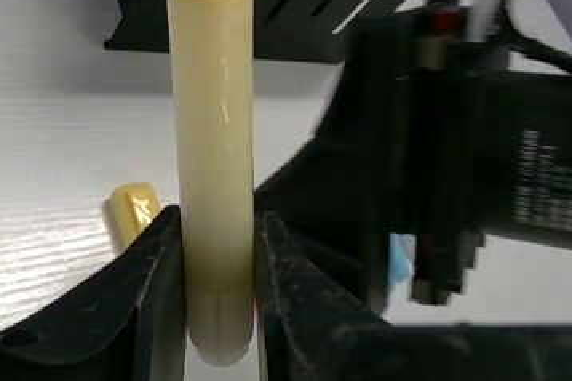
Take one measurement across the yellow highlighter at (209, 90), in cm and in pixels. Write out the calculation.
Real size ≈ 1.3 cm
Edges: (173, 90), (251, 90)
Size in the image = 251 − 173 = 78 px
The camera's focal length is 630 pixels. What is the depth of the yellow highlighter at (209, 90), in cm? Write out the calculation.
Distance from the camera = focal length × real size / size in the image = 630 × 1.3 / 78 = 10.5 cm
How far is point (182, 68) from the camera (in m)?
0.103
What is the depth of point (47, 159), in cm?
31.8
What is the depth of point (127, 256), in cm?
10.7
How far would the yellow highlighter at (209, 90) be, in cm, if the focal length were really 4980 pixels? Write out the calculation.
Distance from the camera = focal length × real size / size in the image = 4980 × 1.3 / 78 = 83.0 cm
